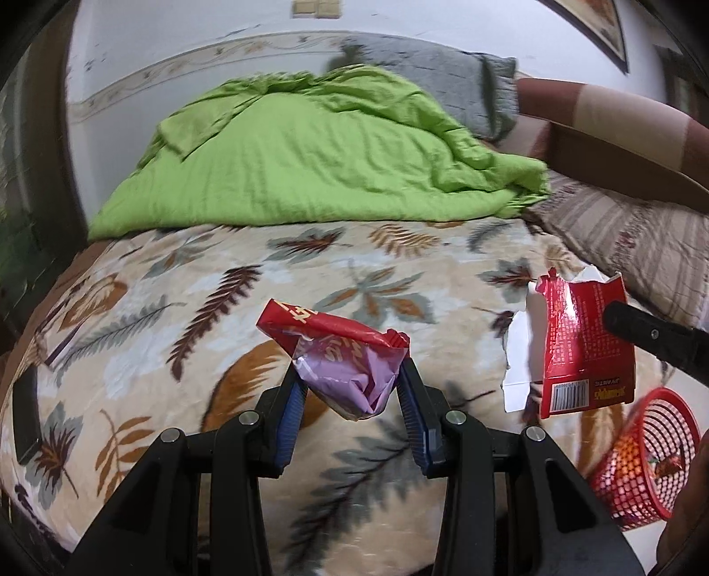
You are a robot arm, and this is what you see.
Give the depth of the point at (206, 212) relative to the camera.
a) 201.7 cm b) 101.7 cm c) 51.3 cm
c
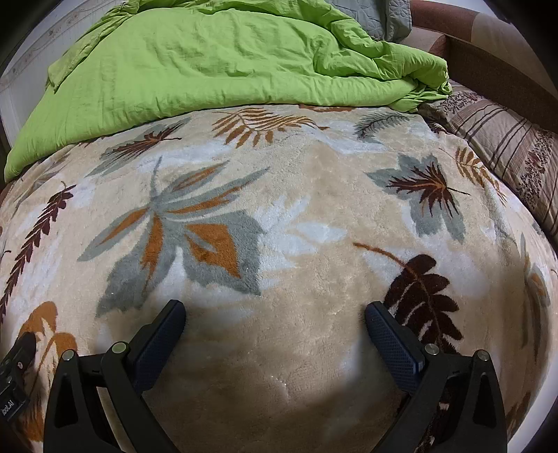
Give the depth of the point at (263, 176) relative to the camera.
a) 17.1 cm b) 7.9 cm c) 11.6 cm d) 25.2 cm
a
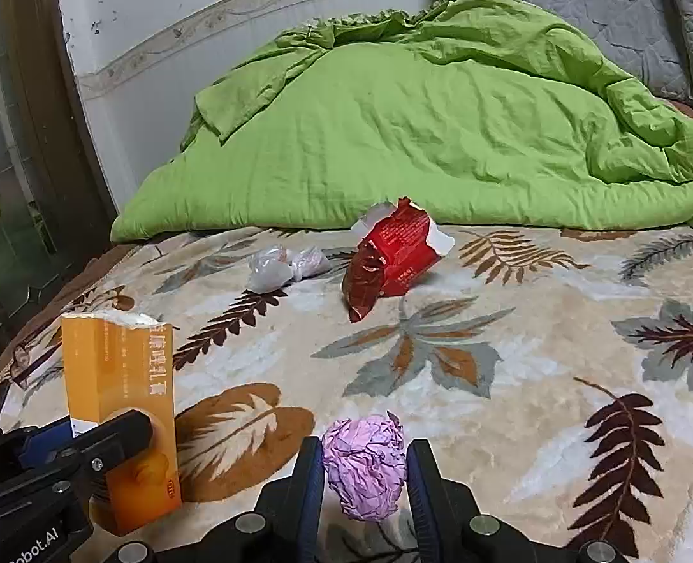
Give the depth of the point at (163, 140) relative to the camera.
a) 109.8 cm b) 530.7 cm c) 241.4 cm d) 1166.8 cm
a
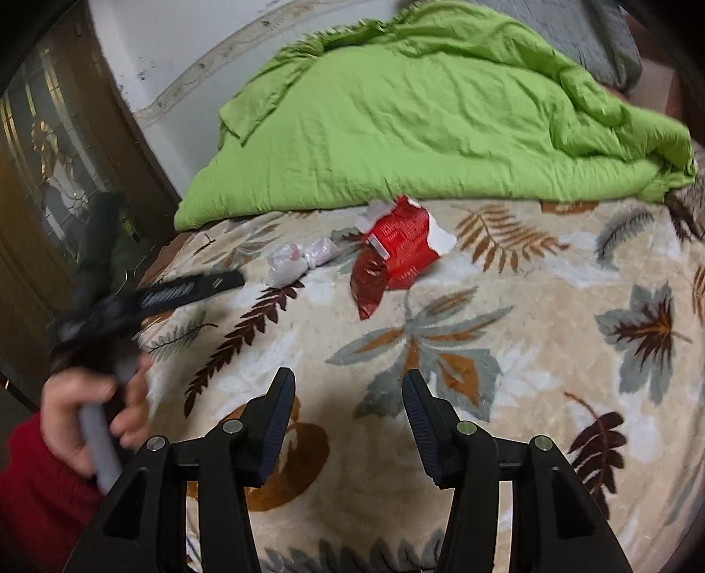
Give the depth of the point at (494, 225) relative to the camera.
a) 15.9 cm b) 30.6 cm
b
